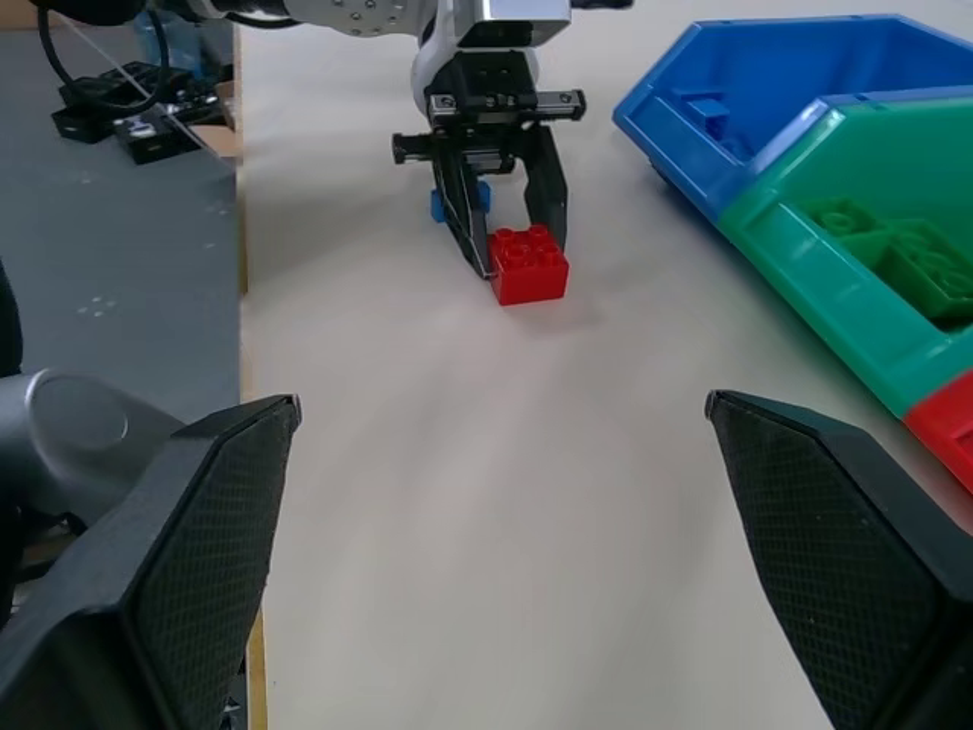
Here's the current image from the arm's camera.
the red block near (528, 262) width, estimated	0.033 m
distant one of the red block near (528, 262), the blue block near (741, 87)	the blue block
